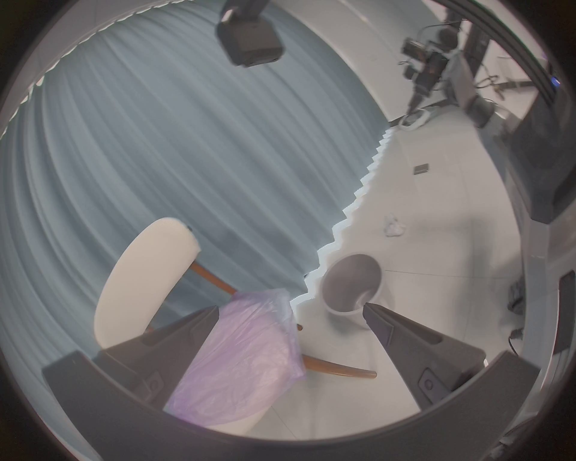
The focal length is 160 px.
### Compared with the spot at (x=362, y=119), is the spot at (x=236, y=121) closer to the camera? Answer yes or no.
Yes

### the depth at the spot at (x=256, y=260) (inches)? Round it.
29 inches

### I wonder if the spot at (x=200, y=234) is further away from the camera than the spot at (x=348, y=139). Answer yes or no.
No

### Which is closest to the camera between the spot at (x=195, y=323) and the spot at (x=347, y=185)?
The spot at (x=195, y=323)

